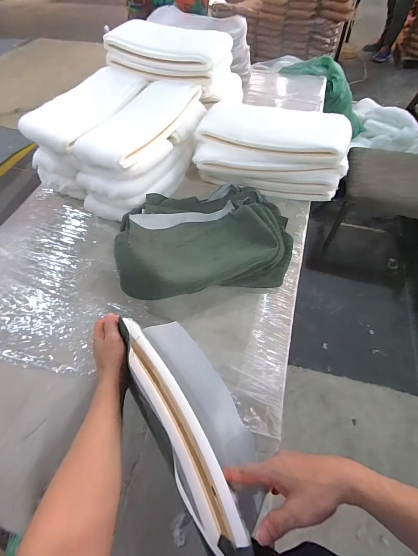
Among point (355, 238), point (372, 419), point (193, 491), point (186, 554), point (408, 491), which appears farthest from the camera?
point (355, 238)

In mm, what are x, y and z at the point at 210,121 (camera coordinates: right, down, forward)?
(2, -530, 927)

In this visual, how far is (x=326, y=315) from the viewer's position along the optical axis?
1.678 metres

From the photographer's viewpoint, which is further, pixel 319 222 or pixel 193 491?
pixel 319 222

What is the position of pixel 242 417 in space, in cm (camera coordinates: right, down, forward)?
(7.1, 28.9, 67.3)

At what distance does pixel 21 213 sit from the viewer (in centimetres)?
104.6

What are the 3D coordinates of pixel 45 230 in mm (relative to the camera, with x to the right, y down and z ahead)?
(-559, -169, 980)

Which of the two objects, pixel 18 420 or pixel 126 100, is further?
pixel 126 100

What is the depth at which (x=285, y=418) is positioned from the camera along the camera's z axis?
1421 mm

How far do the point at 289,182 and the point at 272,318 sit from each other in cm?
44.1

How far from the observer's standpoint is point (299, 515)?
15.75 inches

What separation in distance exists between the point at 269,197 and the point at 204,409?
2.349ft

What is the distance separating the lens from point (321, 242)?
1905 mm

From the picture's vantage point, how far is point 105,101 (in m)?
0.944

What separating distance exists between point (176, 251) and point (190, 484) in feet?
1.711

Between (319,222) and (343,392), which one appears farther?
(319,222)

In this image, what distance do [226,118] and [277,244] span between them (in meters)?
0.472

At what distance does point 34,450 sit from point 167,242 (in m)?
0.549

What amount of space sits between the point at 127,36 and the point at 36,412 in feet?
3.968

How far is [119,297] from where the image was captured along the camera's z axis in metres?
0.821

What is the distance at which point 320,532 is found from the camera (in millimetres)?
1227

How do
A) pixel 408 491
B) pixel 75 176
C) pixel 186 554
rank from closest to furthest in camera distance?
pixel 408 491, pixel 186 554, pixel 75 176

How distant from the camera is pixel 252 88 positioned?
1499 millimetres
